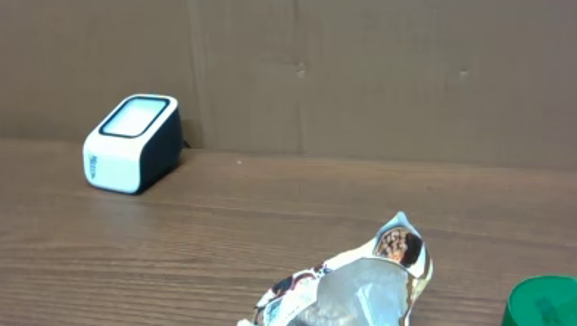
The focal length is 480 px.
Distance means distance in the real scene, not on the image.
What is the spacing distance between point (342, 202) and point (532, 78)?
0.26 m

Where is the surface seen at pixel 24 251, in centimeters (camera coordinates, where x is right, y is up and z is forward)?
(-26.6, -8.9, 45.8)

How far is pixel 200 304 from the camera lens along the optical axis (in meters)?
0.38

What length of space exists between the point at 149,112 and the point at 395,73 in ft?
1.01

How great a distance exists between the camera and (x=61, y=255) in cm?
45.1

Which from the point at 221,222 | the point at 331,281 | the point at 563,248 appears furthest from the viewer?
the point at 221,222

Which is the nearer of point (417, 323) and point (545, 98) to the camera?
point (417, 323)

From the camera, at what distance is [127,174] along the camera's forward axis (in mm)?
561

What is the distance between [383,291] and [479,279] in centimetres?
17.1

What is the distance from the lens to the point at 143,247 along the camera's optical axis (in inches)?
18.15

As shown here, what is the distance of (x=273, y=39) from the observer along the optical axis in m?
0.61

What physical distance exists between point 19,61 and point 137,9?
0.24 metres

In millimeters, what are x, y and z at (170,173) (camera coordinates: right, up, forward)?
(-156, -14, 620)

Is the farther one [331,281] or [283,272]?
[283,272]

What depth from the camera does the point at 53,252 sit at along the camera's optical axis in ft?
1.50

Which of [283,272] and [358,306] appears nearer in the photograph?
[358,306]

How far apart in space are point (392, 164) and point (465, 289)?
248mm

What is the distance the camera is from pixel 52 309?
14.96 inches

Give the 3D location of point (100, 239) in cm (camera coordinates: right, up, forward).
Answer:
(-19.3, -7.9, 47.5)

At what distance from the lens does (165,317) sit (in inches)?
14.49

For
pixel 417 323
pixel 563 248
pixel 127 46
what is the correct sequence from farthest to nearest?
pixel 127 46, pixel 563 248, pixel 417 323

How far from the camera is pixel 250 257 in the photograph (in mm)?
440

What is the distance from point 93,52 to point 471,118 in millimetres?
528
